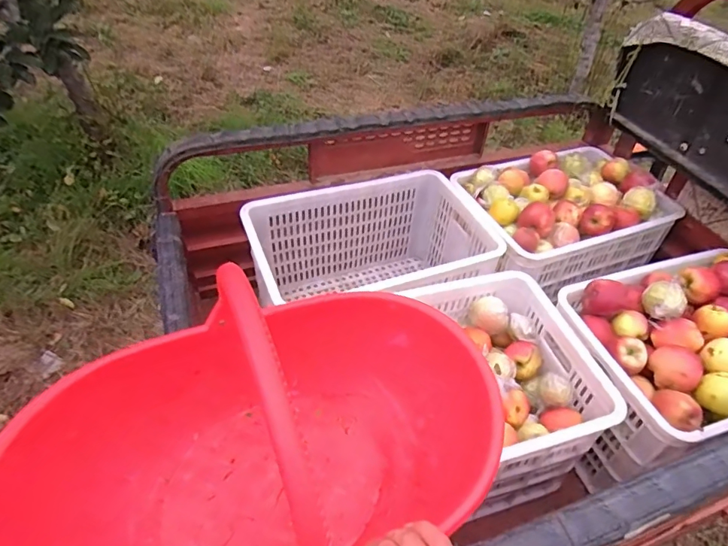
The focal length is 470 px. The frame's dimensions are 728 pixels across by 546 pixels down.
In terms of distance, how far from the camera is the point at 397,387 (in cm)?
68.5

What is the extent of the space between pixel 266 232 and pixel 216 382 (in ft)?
1.742

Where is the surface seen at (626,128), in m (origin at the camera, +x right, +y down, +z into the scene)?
(0.686, -0.375, 1.190)

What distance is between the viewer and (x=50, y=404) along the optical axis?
1.638 feet

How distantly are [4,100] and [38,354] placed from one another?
0.859m

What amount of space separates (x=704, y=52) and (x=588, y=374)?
72.1 centimetres

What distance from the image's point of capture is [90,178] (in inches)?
80.85

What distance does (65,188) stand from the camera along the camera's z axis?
2.060 meters

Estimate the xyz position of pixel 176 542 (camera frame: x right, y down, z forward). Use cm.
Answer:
(-22.7, 32.8, 58.1)

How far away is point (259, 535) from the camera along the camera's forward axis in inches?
23.36

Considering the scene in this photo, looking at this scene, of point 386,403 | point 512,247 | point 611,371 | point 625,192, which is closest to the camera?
point 386,403

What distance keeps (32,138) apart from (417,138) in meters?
1.849

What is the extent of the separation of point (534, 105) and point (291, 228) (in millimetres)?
695

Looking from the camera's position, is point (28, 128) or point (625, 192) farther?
point (28, 128)

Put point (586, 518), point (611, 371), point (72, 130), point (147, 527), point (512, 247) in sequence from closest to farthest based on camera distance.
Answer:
point (586, 518), point (147, 527), point (611, 371), point (512, 247), point (72, 130)

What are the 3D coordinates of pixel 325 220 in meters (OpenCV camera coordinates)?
(-0.095, -0.132, 1.181)

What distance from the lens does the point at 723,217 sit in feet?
3.449

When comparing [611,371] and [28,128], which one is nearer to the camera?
[611,371]

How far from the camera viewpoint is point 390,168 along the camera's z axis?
120.9 cm

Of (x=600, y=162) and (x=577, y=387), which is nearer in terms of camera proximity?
(x=577, y=387)

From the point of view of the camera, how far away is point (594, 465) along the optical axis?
925 millimetres

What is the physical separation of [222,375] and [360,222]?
2.166 ft

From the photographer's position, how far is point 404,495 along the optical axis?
0.609m
